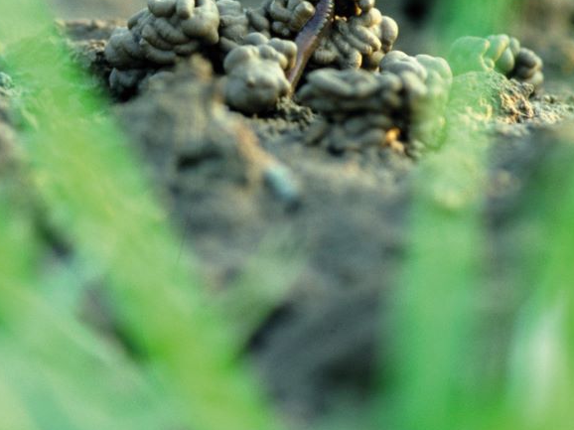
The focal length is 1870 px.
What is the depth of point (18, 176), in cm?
20.6
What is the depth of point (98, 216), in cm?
17.9
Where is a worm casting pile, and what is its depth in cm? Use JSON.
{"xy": [311, 53], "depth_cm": 23.7}
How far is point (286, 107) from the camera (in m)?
0.229
